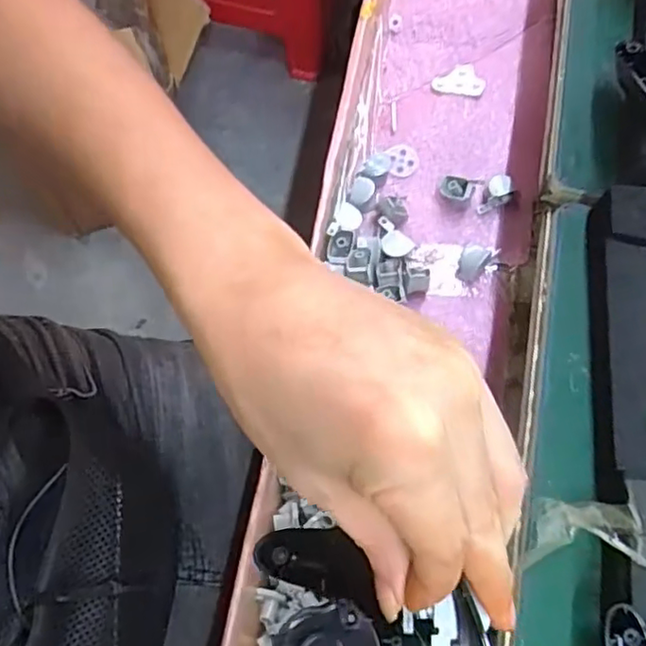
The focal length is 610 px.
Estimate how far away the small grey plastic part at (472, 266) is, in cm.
47.7
